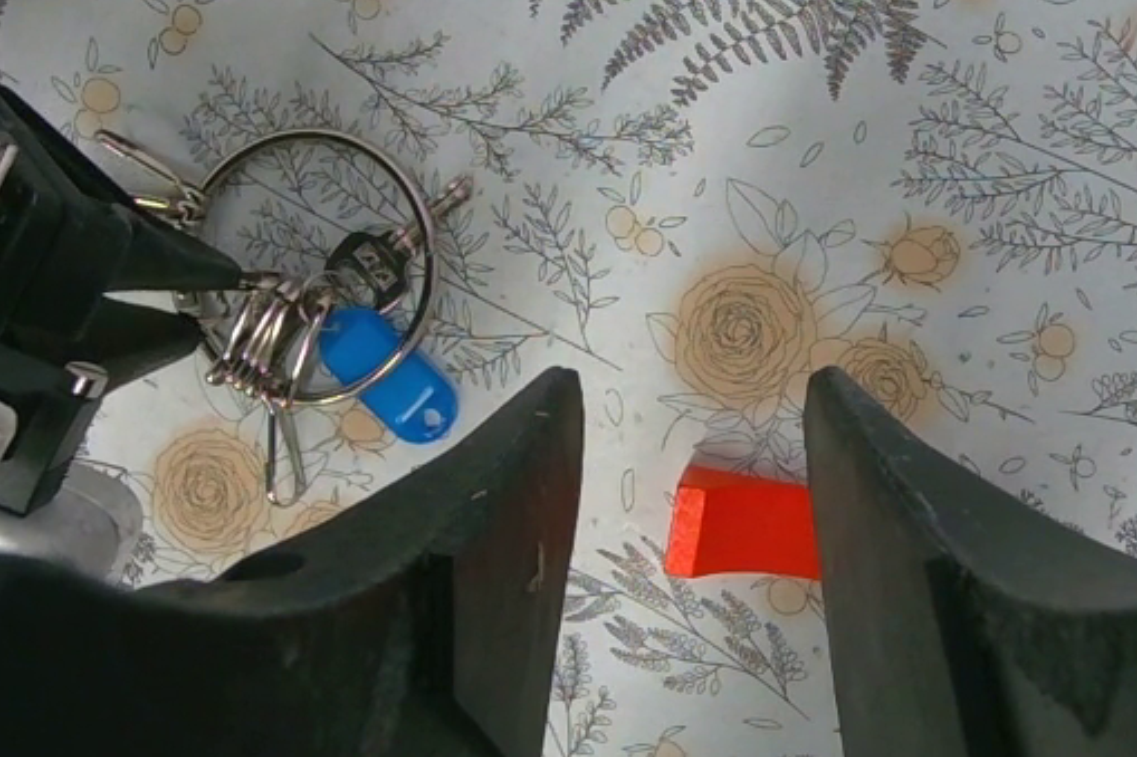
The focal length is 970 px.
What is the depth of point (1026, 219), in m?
0.275
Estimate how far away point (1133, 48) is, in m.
0.272
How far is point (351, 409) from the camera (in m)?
0.294
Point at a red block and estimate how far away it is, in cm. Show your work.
Location: (749, 525)
Opposite edges: (742, 571), (744, 477)
Span in the image = √((744 − 742)² + (571 − 477)²) = 94 px
True span ≈ 2.6 cm
Distance from the camera = focal length × true span ÷ span in the image = 970 × 2.6 ÷ 94 = 26.8 cm
